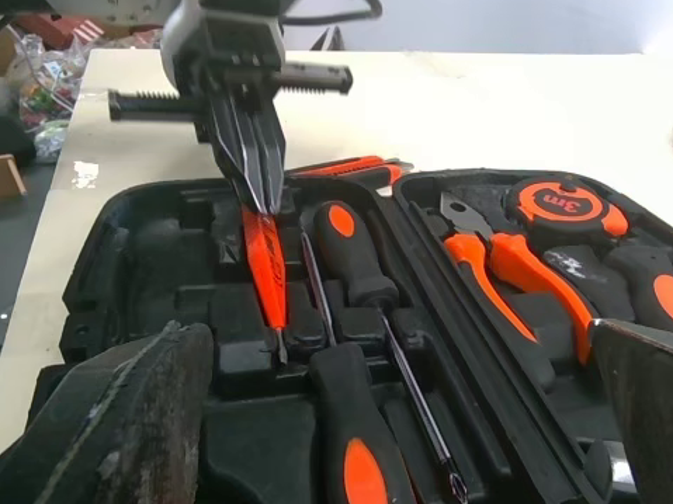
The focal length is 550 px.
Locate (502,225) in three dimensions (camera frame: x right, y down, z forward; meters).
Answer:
(0.090, -0.014, 0.296)

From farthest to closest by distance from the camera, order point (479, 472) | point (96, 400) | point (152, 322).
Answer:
point (152, 322), point (479, 472), point (96, 400)

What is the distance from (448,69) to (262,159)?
0.469 meters

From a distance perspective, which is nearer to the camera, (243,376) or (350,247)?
(243,376)

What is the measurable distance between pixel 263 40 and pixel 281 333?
144 millimetres

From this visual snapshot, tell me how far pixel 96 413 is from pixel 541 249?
258 millimetres

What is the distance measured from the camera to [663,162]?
0.465 m

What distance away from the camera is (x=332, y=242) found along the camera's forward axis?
0.871 ft

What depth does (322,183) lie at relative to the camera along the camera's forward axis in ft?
1.036

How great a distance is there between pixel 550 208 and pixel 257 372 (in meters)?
0.191

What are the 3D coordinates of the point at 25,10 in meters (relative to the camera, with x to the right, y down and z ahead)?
(-0.179, -0.139, 0.332)

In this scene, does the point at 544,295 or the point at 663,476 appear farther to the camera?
the point at 544,295

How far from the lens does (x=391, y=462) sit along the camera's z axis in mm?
162

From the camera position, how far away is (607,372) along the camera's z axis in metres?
0.093

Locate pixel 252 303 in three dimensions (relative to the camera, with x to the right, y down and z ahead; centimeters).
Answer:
(-3.4, 2.1, 22.5)

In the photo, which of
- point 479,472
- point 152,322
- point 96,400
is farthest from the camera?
point 152,322

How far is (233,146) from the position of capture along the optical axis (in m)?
0.265

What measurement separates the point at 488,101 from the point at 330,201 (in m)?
0.327

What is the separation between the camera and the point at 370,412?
18.0 centimetres

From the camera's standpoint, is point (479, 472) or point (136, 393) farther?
point (479, 472)

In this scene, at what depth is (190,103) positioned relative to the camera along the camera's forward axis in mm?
284

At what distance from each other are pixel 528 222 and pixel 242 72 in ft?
0.546

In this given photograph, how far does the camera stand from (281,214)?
29.3cm
